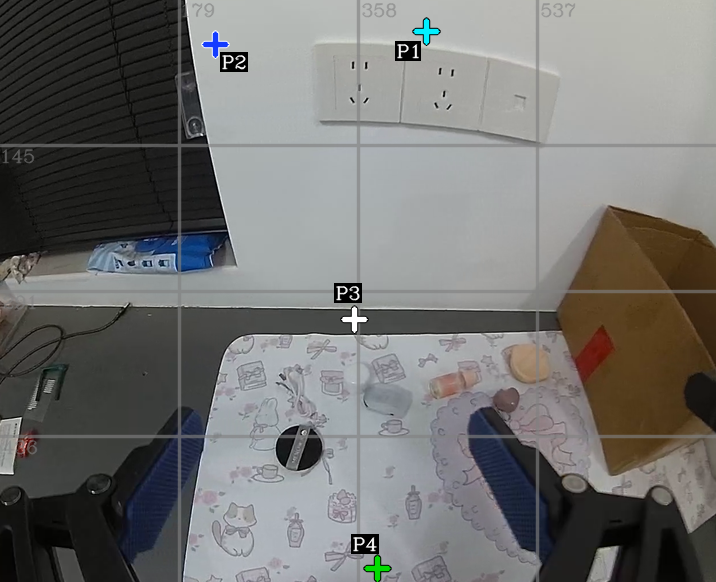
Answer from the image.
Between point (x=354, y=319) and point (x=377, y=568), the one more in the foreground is point (x=377, y=568).
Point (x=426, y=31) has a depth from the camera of 0.263 metres.
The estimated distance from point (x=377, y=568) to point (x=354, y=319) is 0.342 metres.
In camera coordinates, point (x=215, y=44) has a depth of 0.262 metres.
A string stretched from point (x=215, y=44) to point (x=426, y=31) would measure 0.202 metres.
